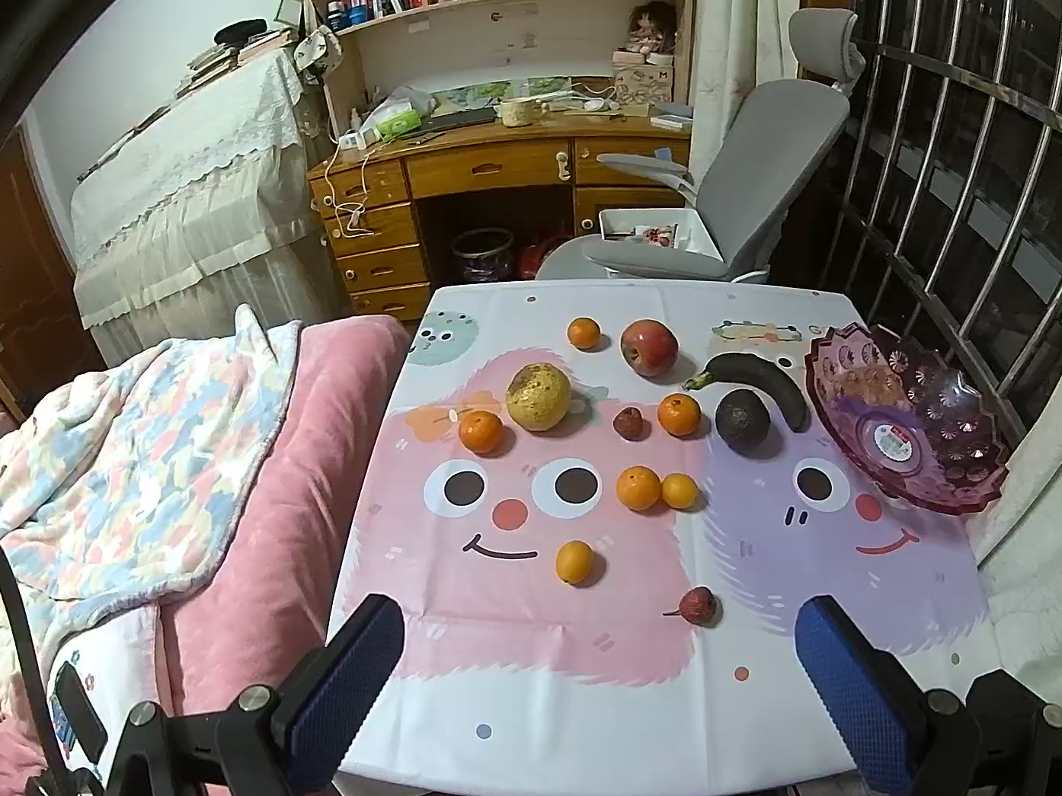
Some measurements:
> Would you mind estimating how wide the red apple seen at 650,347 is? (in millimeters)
66
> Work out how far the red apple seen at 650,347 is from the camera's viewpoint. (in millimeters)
500
